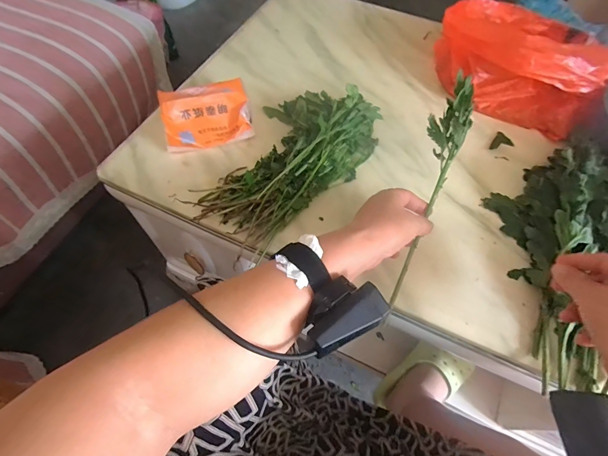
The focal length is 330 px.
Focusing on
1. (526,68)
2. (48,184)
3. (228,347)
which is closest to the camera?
(228,347)

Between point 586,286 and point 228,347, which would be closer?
point 228,347

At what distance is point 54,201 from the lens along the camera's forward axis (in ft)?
2.819

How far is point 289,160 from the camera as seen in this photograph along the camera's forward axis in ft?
1.483

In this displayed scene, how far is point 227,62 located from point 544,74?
519 millimetres

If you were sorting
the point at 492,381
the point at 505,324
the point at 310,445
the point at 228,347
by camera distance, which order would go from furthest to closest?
the point at 492,381 > the point at 310,445 > the point at 505,324 > the point at 228,347

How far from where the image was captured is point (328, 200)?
46.6 cm

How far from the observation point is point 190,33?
62.11 inches

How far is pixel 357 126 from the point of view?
0.466 metres

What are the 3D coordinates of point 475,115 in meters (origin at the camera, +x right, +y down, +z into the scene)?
(0.288, -0.190, 0.559)

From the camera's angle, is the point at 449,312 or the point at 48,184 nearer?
the point at 449,312

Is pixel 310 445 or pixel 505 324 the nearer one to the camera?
pixel 505 324

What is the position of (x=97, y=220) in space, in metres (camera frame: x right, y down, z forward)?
(-0.633, -0.023, 1.021)

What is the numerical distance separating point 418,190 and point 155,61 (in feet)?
3.049

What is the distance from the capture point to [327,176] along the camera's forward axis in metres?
0.467

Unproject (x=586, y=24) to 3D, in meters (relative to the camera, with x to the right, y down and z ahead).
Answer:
(0.909, -0.654, 1.069)

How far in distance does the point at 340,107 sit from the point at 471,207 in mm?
234

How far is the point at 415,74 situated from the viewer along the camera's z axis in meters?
0.620

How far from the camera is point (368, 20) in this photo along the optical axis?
0.716m

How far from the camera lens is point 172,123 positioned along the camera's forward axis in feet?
1.564

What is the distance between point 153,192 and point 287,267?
0.295 metres

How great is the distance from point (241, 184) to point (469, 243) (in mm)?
317

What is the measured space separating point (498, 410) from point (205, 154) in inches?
28.73
